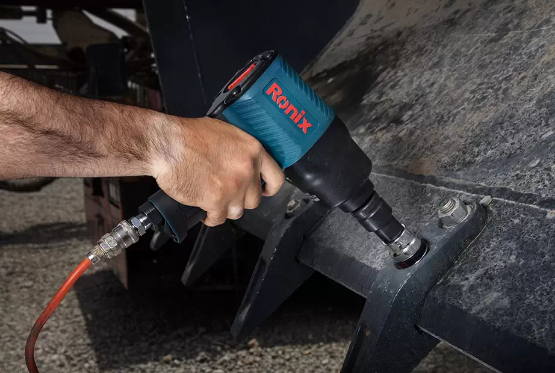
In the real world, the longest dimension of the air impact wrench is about 28 centimetres.
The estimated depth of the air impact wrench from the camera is 83 centimetres.
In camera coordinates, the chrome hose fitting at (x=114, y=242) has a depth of 86 centimetres.
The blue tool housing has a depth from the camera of 83 centimetres.
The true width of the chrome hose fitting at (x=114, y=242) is 2 centimetres.
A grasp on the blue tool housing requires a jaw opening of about 8 centimetres.
